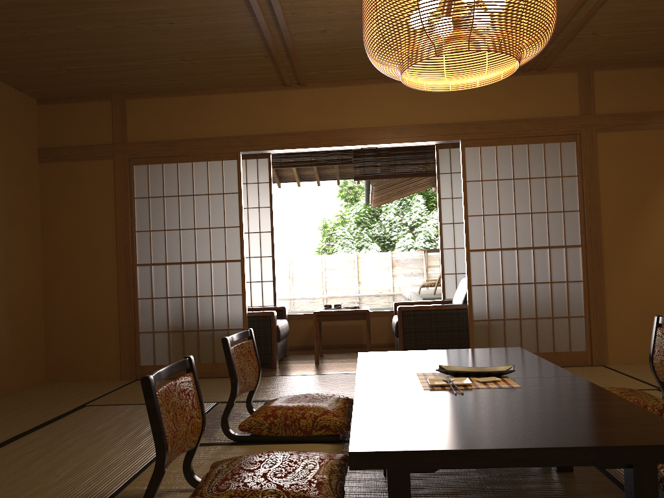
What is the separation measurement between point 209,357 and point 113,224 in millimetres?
3276

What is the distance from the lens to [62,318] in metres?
5.05

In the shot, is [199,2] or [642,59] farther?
[642,59]

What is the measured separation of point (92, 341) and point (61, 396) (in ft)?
2.35

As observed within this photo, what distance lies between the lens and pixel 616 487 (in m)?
2.18

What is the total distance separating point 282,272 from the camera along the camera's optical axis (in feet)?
41.9

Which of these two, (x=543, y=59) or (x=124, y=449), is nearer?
(x=124, y=449)

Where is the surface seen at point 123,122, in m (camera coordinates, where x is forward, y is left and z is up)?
(5.04, 1.83, 1.21)

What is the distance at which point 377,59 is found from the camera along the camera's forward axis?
95.6 inches

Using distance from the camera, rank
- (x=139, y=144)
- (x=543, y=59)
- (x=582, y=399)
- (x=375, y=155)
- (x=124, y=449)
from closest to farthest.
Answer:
(x=582, y=399)
(x=124, y=449)
(x=543, y=59)
(x=139, y=144)
(x=375, y=155)

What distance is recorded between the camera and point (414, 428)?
1823 millimetres

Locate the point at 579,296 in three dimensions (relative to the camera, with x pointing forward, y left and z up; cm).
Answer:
(812, -350, -51)

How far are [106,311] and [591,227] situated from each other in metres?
4.19

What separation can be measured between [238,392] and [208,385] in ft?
5.35

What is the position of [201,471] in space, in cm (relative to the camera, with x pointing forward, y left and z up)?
(256, 58, -94)

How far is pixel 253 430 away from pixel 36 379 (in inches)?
114

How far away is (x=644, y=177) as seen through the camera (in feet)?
15.7

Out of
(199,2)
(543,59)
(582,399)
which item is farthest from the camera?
(543,59)

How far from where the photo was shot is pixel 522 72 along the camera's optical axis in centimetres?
484

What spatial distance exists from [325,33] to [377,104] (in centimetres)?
109

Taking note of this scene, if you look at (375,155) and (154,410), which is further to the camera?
(375,155)

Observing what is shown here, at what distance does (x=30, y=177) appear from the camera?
495 centimetres

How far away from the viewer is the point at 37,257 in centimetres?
500
